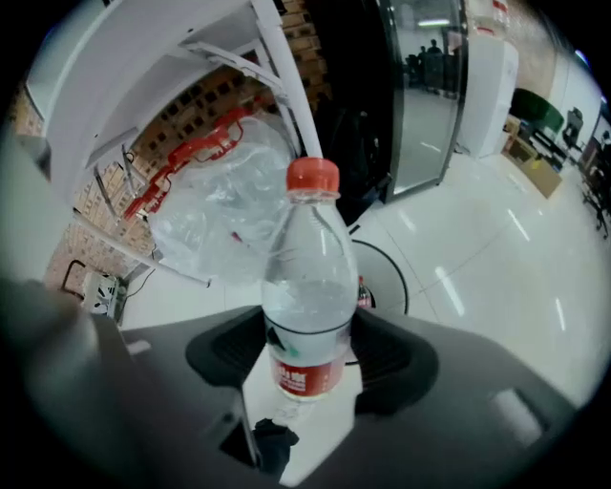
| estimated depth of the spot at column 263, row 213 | 326 millimeters |
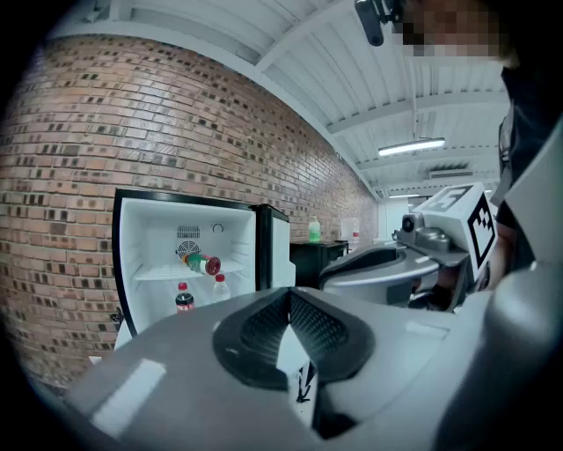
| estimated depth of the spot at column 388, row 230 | 4415 millimeters |
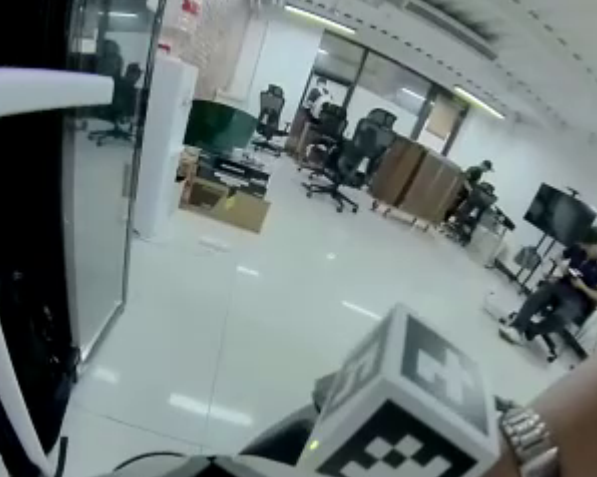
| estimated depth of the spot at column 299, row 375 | 1043 millimeters |
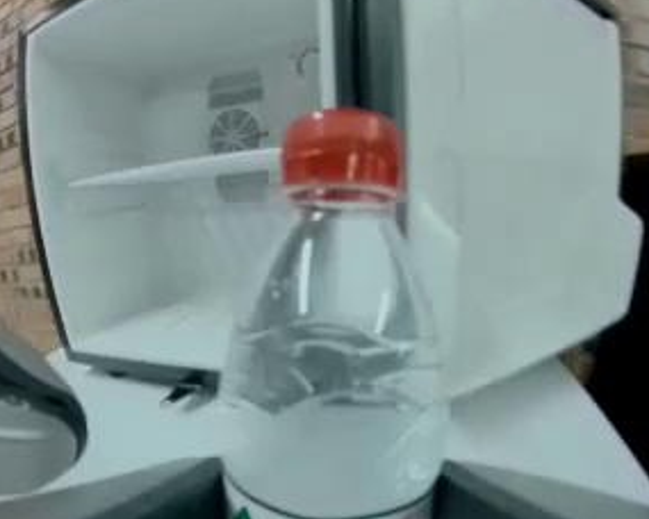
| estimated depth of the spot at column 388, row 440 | 63 millimeters |
